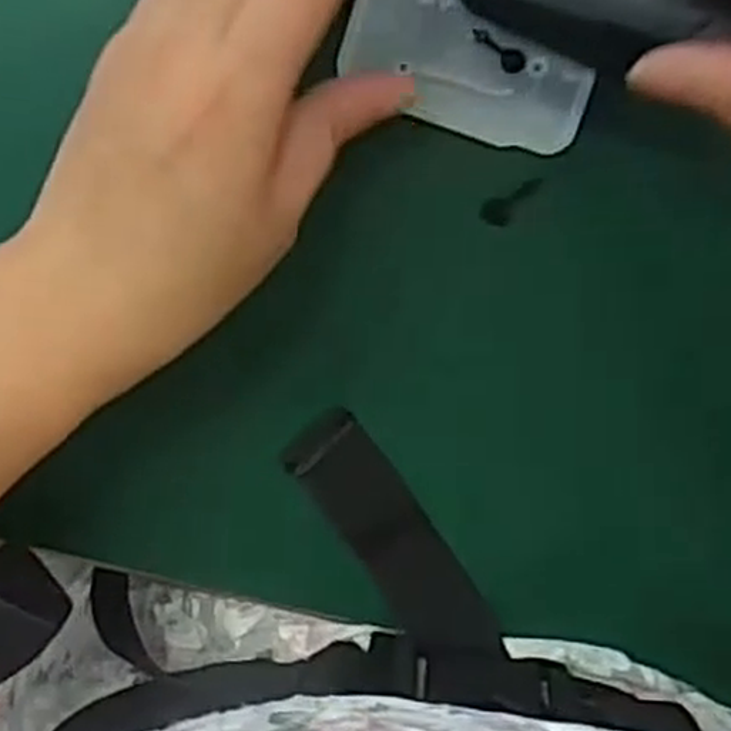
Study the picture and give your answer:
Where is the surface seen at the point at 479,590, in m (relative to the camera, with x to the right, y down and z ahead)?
(0.033, 0.069, 0.337)

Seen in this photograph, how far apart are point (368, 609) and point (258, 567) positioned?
0.122ft

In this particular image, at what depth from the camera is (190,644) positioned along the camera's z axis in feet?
1.165

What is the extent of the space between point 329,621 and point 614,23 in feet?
0.627

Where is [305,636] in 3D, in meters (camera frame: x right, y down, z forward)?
(-0.020, 0.084, 0.332)

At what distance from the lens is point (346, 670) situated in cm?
32.4

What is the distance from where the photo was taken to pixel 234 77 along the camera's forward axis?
0.790 feet

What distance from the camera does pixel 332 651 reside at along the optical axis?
0.329 metres

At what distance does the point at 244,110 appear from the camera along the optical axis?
0.793 feet

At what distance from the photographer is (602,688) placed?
33.0 centimetres

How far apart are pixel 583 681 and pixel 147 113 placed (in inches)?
8.21

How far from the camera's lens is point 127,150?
24.6 cm

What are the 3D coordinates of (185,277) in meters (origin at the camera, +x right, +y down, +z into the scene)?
(-0.044, -0.021, 0.251)

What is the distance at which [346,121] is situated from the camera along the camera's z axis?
28.1 cm

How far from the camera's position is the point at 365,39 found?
0.300 meters
